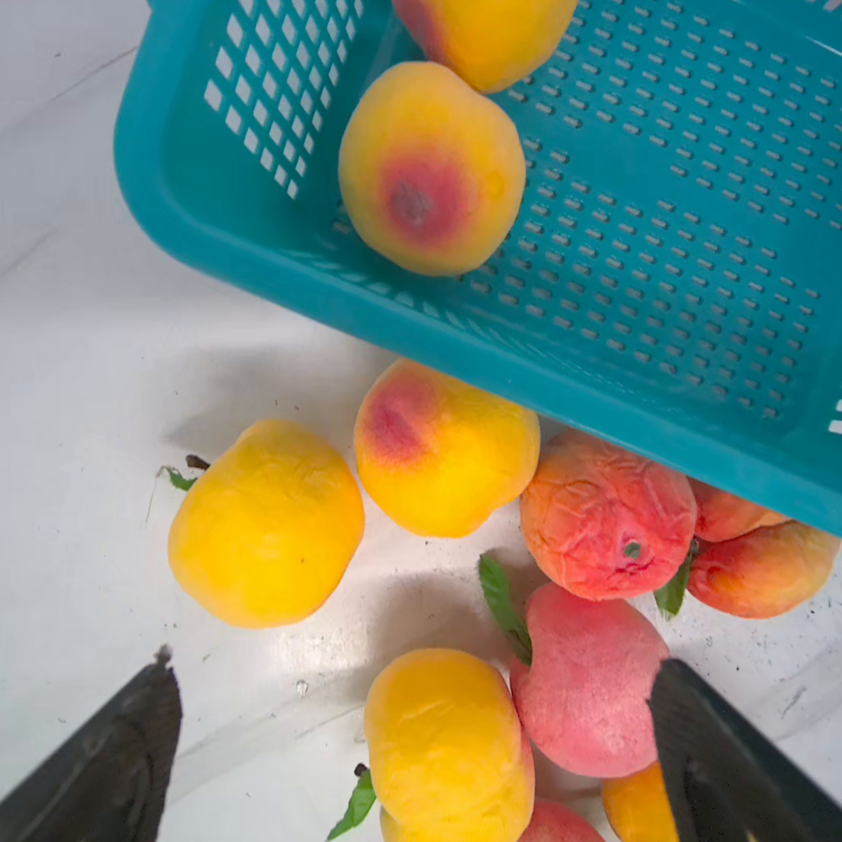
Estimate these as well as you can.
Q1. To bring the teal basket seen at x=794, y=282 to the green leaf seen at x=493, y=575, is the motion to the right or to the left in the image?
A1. left

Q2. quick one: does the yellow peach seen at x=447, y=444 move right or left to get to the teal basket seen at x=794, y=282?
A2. right

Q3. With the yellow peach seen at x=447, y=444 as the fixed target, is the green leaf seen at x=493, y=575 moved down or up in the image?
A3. up

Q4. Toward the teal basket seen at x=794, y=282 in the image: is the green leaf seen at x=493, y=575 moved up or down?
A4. up

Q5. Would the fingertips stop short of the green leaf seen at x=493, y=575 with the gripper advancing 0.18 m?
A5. No.

